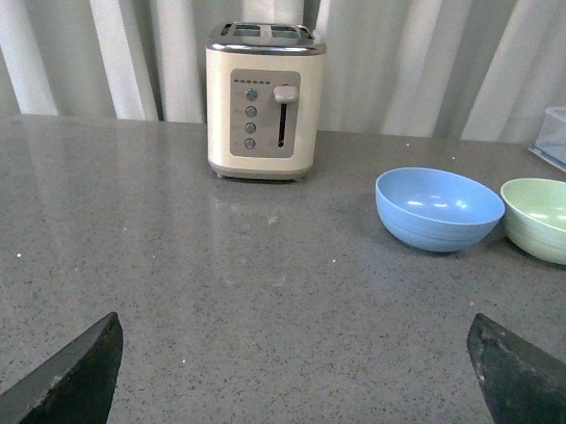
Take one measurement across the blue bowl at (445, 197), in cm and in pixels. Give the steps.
Real span: about 11.6 cm
Opposite edges: (376, 198), (496, 222)
Apparent span = sqrt((496 - 376)^2 + (222 - 198)^2) = 122 px
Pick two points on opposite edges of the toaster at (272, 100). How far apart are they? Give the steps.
Real span: about 14.2 cm
Opposite edges: (207, 98), (319, 103)
Apparent span = sqrt((319 - 207)^2 + (103 - 98)^2) = 112 px
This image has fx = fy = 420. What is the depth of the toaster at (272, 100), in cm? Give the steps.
Distance from the camera = focal length * real span / apparent span = 420 * 14.2 / 112 = 53.2 cm
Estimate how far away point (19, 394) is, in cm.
7.1
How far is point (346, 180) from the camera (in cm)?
60.0
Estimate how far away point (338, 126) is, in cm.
78.4
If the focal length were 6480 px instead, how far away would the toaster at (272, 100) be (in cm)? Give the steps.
Distance from the camera = focal length * real span / apparent span = 6480 * 14.2 / 112 = 821.6 cm
